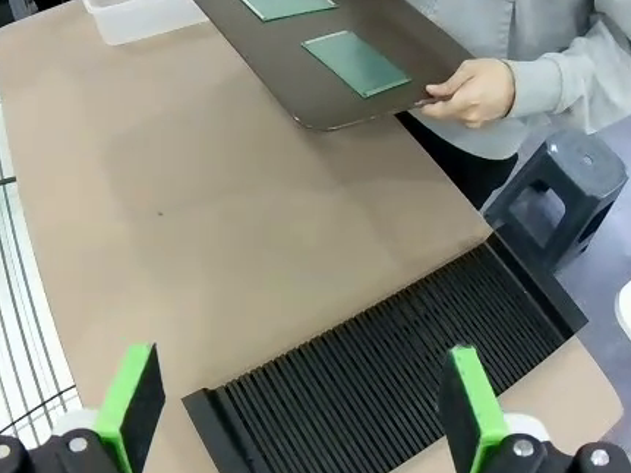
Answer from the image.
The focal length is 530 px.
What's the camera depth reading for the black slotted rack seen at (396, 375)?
~59.7 cm

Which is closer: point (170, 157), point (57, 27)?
point (170, 157)

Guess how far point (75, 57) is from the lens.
~87.2 cm

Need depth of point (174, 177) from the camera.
~74.5 cm

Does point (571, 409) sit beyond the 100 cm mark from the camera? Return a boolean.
false

